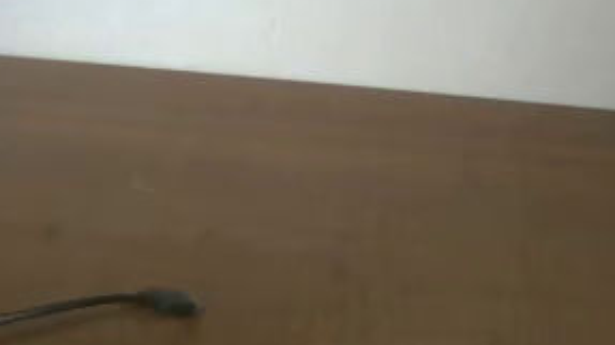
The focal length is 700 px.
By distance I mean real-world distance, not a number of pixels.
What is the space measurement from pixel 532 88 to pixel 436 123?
0.357 feet

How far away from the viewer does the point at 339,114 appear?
1.898 ft

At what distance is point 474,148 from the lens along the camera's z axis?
0.539 meters

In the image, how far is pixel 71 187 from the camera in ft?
1.506

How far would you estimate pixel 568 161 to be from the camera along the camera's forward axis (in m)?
0.531

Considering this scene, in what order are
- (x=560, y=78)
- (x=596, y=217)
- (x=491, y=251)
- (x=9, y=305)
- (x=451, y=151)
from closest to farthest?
(x=9, y=305)
(x=491, y=251)
(x=596, y=217)
(x=451, y=151)
(x=560, y=78)

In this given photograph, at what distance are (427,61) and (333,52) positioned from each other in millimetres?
83

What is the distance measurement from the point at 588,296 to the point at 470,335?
0.082 m

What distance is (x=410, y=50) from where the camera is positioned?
61.0 centimetres

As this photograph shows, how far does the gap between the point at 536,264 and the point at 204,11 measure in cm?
35.7

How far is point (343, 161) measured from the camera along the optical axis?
1.674ft

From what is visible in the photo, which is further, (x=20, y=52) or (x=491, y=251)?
(x=20, y=52)

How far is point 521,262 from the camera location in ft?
1.367

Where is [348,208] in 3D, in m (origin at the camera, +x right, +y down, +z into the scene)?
(0.026, 0.024, 0.456)

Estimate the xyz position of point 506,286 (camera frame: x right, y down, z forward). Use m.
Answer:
(0.112, 0.064, 0.398)

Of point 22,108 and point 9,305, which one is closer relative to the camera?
point 9,305

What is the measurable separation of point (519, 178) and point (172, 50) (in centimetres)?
32.5

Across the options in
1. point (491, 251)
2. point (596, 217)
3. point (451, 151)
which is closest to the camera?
point (491, 251)

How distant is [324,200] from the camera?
1.525ft

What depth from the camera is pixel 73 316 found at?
354 mm

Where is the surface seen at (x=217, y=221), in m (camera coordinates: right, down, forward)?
(-0.056, 0.031, 0.435)

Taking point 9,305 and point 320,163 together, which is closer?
point 9,305

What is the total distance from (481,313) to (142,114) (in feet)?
1.031
